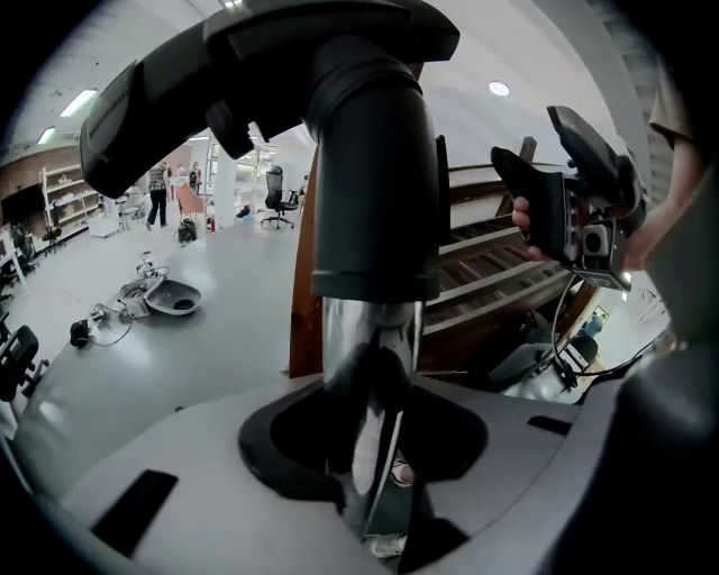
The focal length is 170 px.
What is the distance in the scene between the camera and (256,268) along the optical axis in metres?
1.737

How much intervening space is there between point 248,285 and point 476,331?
1871 mm

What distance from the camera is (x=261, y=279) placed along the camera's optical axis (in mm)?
1609

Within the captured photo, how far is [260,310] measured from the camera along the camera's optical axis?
1248 millimetres

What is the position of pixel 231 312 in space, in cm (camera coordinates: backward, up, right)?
(-113.7, -18.5, -99.7)

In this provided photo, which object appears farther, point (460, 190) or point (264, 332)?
point (264, 332)

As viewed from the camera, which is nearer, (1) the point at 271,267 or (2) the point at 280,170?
(1) the point at 271,267

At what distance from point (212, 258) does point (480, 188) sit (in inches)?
99.58

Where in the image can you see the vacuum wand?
[365, 372]

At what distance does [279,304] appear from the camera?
1362 millimetres

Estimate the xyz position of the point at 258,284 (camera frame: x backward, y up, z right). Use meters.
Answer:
(-1.519, 0.044, -0.986)

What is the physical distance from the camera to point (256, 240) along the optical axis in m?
2.402

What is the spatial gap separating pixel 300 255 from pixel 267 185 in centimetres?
335.8

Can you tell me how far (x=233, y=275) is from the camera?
1531mm

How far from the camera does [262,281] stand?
62.09 inches

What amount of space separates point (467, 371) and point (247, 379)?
147.0 centimetres

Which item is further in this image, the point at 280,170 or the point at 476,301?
the point at 280,170

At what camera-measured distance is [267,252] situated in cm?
215.7
